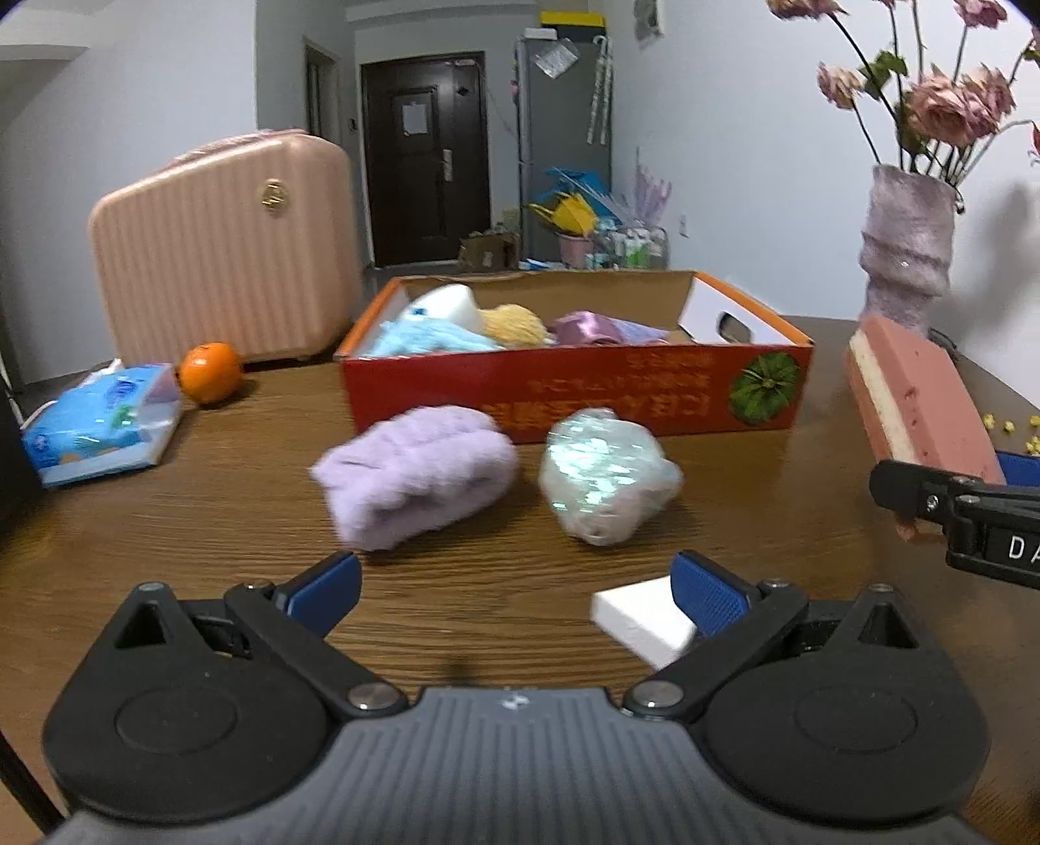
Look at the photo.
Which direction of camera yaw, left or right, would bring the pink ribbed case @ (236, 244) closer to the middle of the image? left
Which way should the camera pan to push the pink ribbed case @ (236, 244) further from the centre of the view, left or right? right
